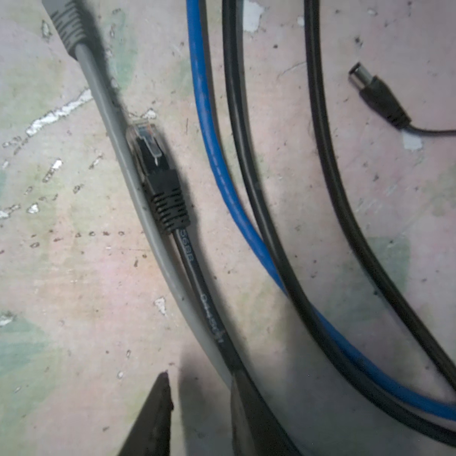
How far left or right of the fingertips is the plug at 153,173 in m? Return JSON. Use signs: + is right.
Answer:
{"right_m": -0.015}
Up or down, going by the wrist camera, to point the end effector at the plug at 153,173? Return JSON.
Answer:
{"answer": "up"}
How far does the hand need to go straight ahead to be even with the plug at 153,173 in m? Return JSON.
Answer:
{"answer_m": 0.039}
